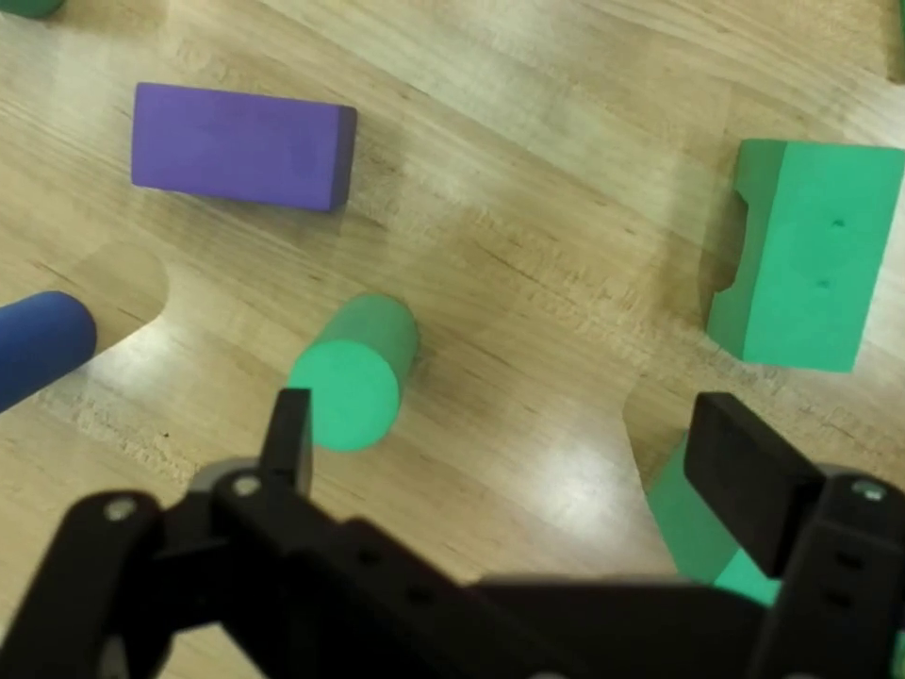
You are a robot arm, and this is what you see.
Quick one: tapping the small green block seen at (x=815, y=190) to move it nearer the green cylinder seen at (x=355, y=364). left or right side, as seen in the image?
right
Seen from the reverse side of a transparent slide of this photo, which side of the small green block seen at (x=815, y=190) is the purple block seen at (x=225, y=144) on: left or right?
right
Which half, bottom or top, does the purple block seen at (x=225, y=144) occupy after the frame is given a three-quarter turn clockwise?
bottom
